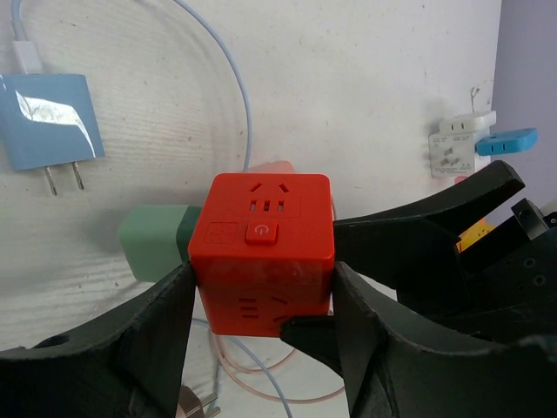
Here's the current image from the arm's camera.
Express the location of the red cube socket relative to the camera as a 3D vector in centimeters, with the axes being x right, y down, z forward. -0.9, 1.4, 13.4
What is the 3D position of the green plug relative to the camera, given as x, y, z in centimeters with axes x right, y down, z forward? -6.1, 1.0, 16.1
